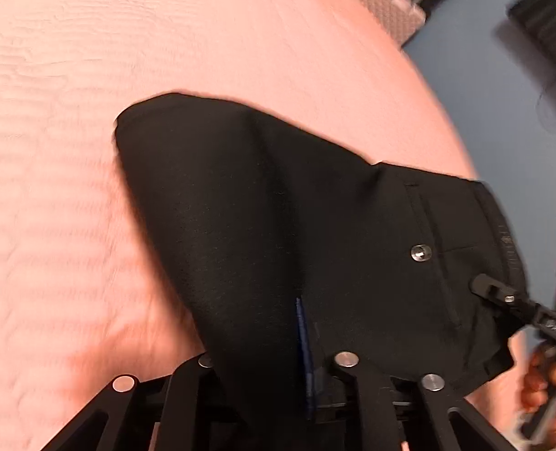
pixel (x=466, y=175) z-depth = 49.4 centimeters
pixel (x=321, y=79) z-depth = 33.5 centimeters
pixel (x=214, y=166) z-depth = 14.9 centimeters
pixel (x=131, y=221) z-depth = 15.3 centimeters
